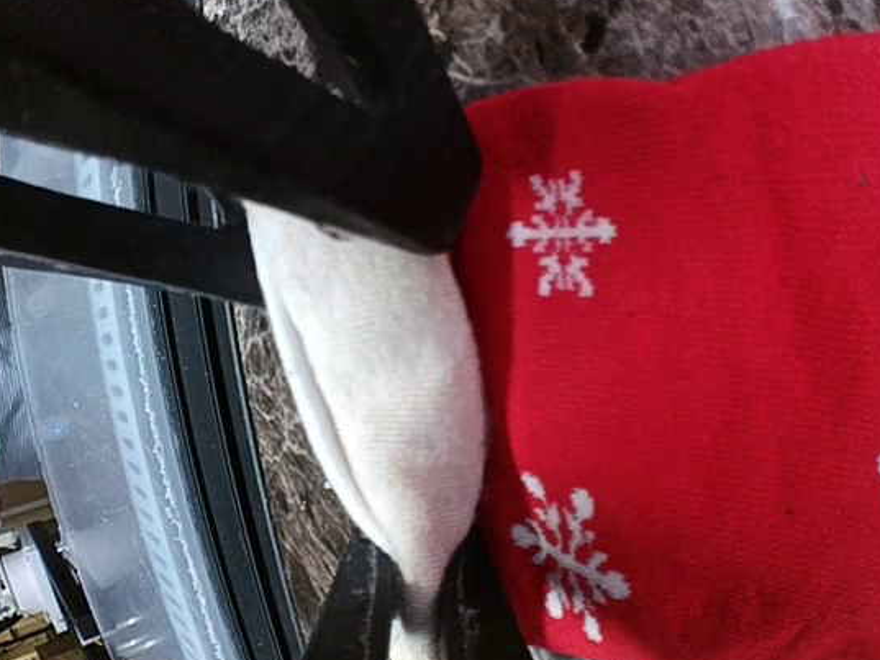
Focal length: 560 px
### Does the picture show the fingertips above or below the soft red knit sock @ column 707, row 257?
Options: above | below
below

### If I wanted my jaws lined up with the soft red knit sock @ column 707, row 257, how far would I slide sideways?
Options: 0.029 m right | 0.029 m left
0.029 m right

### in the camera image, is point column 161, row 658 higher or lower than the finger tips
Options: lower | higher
lower

